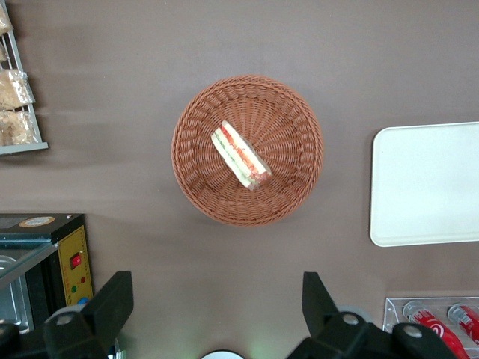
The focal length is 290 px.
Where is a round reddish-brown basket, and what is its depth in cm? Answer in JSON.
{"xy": [195, 188], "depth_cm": 59.6}
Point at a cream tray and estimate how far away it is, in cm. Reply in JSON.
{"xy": [426, 183], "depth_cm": 62.3}
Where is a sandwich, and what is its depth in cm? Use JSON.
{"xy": [239, 155], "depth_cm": 51.7}
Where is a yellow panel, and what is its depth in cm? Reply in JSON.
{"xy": [63, 262], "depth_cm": 56.4}
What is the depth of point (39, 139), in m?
0.581
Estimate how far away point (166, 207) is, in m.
0.639
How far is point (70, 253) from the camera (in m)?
0.586
